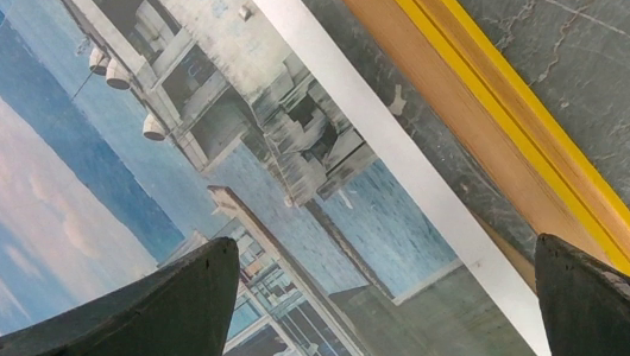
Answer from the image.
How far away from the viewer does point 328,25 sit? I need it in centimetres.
That's 18.2 centimetres.
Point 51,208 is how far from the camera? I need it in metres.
That's 0.264 metres.
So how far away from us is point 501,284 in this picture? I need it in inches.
6.9 inches.
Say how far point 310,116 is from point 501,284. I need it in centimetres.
Around 9.2 centimetres, point to point.
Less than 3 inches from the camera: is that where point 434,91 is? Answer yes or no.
no
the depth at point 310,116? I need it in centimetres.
Around 19.1 centimetres.
